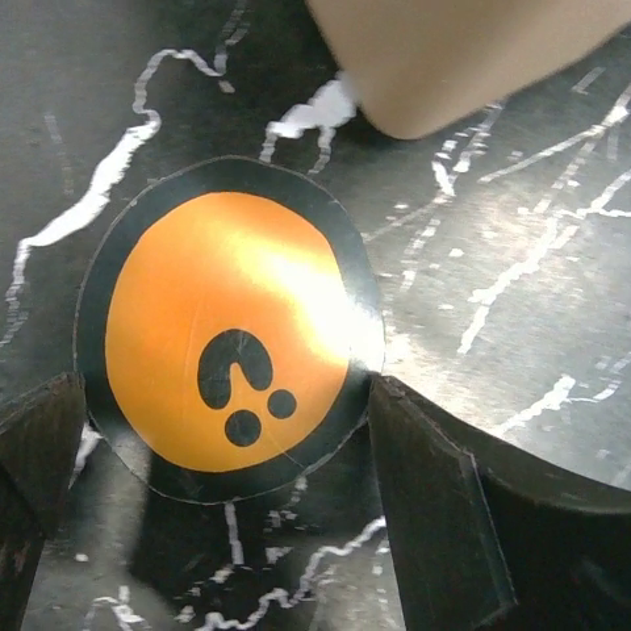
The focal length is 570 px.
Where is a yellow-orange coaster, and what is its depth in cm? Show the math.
Location: (230, 325)
Endpoints: (175, 173), (279, 485)
Apparent size = √((279 − 175)² + (485 − 173)²) = 329 px
True size ≈ 8.8 cm
Distance from the camera = focal length × true size ÷ apparent size = 570 × 8.8 ÷ 329 = 15.2 cm
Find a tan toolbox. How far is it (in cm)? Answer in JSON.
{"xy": [435, 55], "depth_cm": 10.1}
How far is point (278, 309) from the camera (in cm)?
14.9
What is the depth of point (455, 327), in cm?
15.4
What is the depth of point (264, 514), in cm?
15.3
